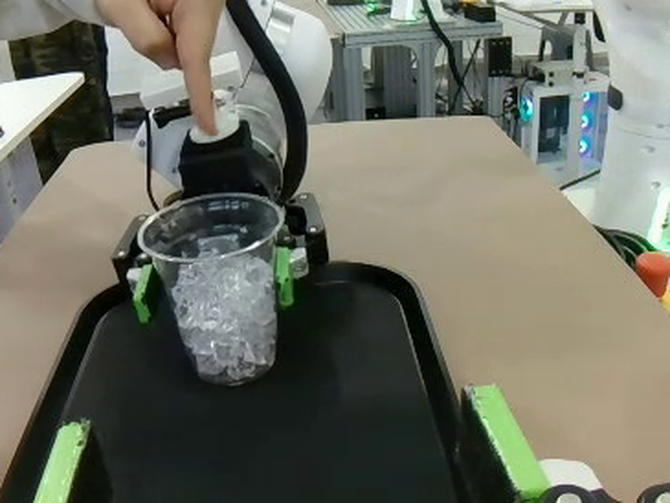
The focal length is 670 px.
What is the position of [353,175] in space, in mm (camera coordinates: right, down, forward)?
(21, -84, 738)

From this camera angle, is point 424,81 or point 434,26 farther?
point 424,81

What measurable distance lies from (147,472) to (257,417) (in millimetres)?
79

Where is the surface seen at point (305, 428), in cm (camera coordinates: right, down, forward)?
(-1.7, 10.9, 39.9)

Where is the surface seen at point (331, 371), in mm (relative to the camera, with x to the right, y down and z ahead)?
(-2, 81, 446)

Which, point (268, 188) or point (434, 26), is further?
point (434, 26)

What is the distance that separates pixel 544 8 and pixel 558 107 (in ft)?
1.538

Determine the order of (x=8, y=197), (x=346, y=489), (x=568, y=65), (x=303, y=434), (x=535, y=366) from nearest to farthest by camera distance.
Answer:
(x=346, y=489), (x=303, y=434), (x=535, y=366), (x=8, y=197), (x=568, y=65)

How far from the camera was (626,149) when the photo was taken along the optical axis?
0.757 m

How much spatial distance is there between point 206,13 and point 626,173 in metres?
0.582

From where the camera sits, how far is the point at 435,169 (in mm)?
743

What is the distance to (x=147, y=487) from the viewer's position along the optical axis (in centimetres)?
35.7

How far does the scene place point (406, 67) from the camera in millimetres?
2675

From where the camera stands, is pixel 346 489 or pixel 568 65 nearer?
pixel 346 489

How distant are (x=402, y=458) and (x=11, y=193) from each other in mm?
941

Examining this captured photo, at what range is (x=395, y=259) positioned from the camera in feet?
1.890

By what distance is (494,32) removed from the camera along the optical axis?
2207mm

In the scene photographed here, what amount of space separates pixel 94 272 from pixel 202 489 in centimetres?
28.7

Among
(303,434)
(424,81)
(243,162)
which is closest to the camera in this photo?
(303,434)

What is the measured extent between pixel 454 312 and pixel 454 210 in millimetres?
174

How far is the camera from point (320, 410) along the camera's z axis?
41.3 centimetres

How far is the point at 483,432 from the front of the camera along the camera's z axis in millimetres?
127

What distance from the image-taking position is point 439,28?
7.143ft
